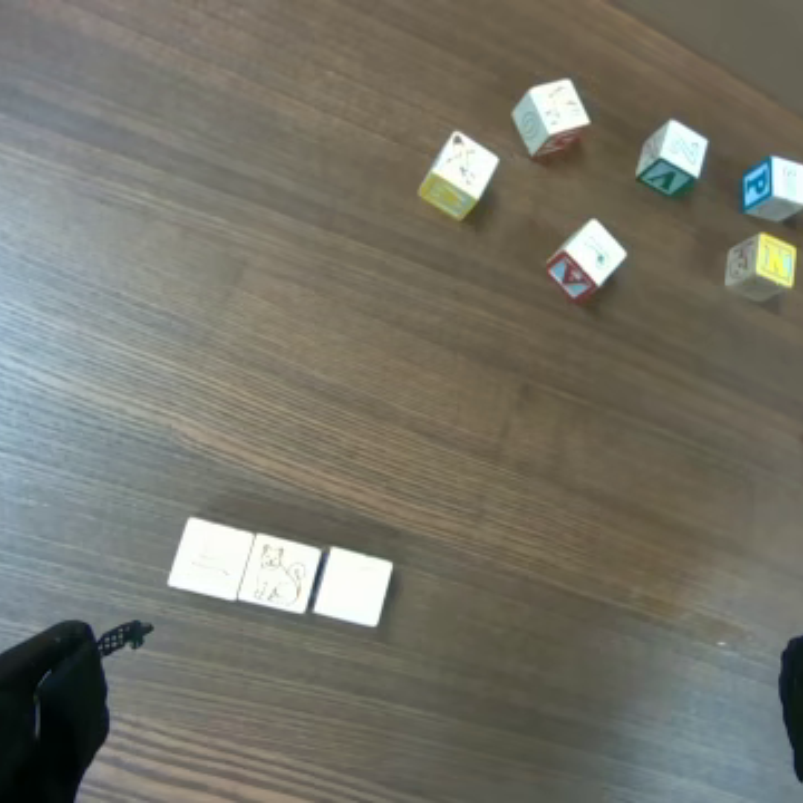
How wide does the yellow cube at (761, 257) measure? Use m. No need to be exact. approx. 0.04 meters
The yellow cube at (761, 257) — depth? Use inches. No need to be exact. approx. 18 inches
